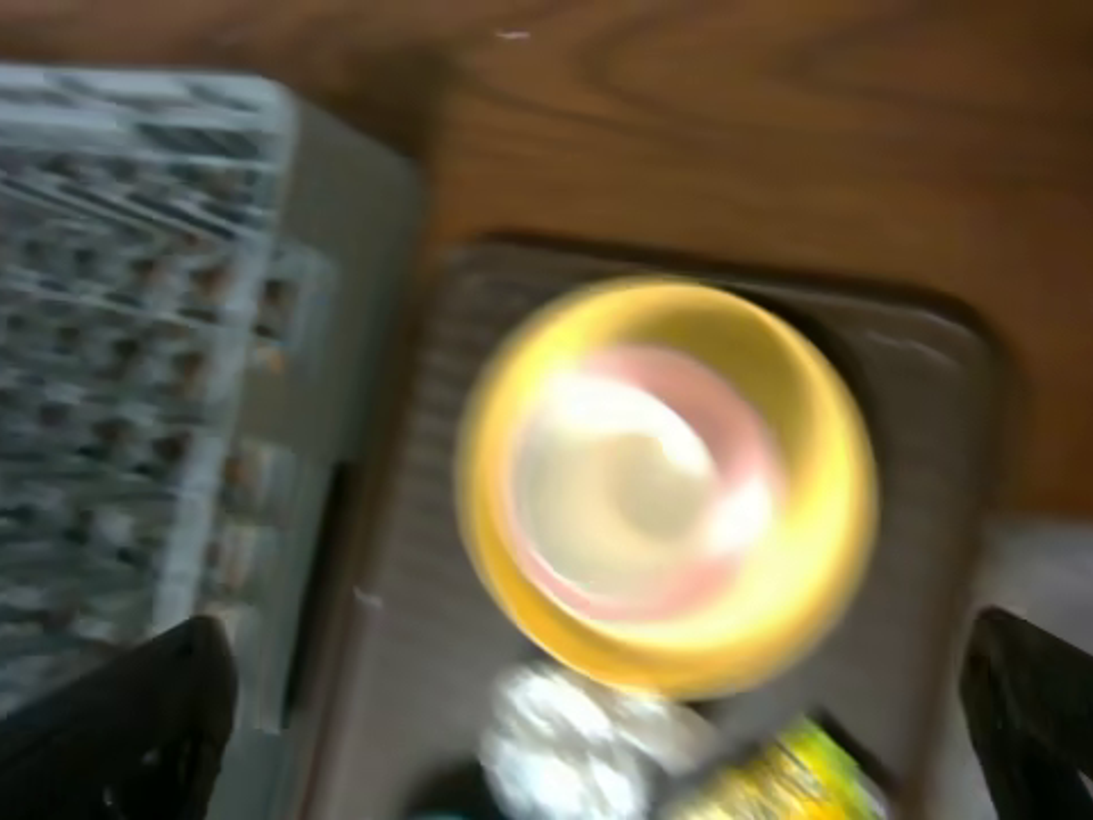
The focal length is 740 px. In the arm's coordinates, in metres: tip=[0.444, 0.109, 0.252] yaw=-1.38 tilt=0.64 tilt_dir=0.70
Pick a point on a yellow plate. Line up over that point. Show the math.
Yellow plate: at (709, 652)
Going straight down, the gripper lands at: (776, 551)
Gap right in the picture ≈ -0.030 m
Gap up in the picture ≈ -0.045 m
Picture right, in the arm's axes = (cos(yaw), sin(yaw)) = (cos(-1.38), sin(-1.38)) = (0.190, -0.982)
Picture up, in the arm's axes = (-sin(yaw), cos(yaw)) = (0.982, 0.190)
Move = gap right × picture right + gap up × picture up = -0.030 × (0.190, -0.982) + (-0.045) × (0.982, 0.190) = (-0.050, 0.021) m
Target = tip + move = (0.444, 0.109) + (-0.050, 0.021) = (0.394, 0.130) m
Distance to move = √((-0.050)² + 0.021²) = 0.054 m
Lined up already (within 0.02 m)? 0.054 ≥ 0.02, so no
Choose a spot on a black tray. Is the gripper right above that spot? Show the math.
Black tray: at (436, 641)
Going straight down, the gripper lands at: (776, 551)
Gap right in the picture ≈ -0.175 m
Gap up in the picture ≈ -0.052 m
Picture right, in the arm's axes = (cos(yaw), sin(yaw)) = (cos(-1.38), sin(-1.38)) = (0.190, -0.982)
Picture up, in the arm's axes = (-sin(yaw), cos(yaw)) = (0.982, 0.190)
Move = gap right × picture right + gap up × picture up = -0.175 × (0.190, -0.982) + (-0.052) × (0.982, 0.190) = (-0.084, 0.162) m
Target = tip + move = (0.444, 0.109) + (-0.084, 0.162) = (0.360, 0.271) m
Distance to move = √((-0.084)² + 0.162²) = 0.182 m
Lined up (within 0.02 m)? 0.182 ≥ 0.02, so no
